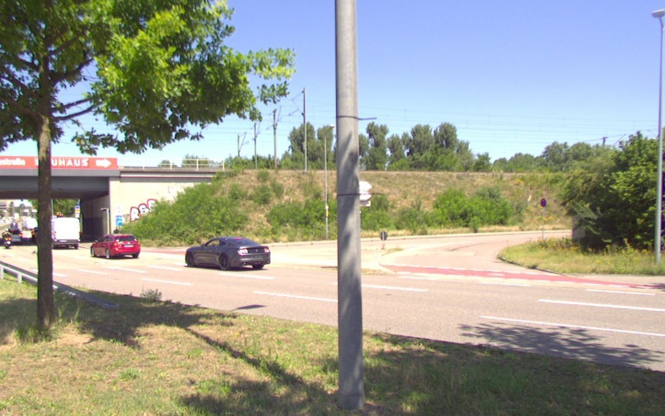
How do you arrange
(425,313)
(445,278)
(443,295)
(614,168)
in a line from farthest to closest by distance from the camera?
(614,168) → (445,278) → (443,295) → (425,313)

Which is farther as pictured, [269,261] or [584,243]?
[584,243]

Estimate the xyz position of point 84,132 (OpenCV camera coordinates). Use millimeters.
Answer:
(-3171, -949, 6608)

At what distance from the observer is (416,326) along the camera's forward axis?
8840 millimetres

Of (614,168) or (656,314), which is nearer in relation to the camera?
(656,314)

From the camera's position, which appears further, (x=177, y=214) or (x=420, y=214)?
(x=420, y=214)

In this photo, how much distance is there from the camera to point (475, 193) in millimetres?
58585

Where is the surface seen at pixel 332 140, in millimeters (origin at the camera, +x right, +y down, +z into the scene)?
(-13, -482, 4013)

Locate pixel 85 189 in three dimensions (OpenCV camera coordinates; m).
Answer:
(-23.59, -1.75, 49.09)

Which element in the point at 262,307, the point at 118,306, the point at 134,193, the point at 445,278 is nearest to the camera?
the point at 118,306

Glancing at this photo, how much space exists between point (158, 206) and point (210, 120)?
4261 centimetres

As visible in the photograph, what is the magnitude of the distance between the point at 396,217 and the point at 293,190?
33.4 ft

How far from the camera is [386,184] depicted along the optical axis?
188ft

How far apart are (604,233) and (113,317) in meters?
22.9

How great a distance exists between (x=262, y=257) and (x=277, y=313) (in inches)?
426

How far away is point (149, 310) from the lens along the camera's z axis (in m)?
9.27

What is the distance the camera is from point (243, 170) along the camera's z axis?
63.6 m

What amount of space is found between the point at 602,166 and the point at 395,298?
19.3 meters

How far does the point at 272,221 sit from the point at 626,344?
126 feet

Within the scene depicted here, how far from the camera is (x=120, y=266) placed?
85.2ft

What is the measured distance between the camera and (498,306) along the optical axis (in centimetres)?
1126

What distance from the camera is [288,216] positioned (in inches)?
1792

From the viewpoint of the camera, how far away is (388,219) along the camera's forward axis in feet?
159
